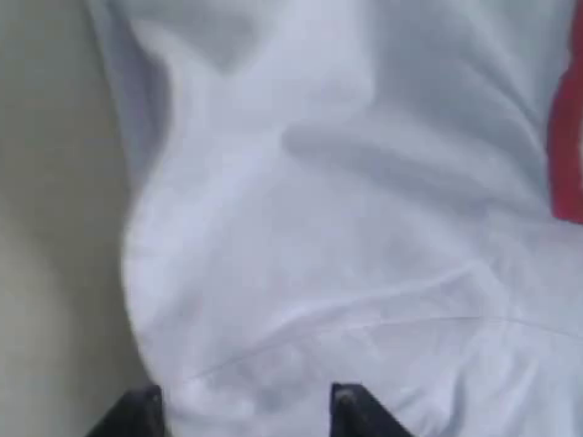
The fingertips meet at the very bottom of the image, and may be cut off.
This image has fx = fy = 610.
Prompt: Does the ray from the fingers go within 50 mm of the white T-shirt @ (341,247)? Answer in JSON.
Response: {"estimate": true}

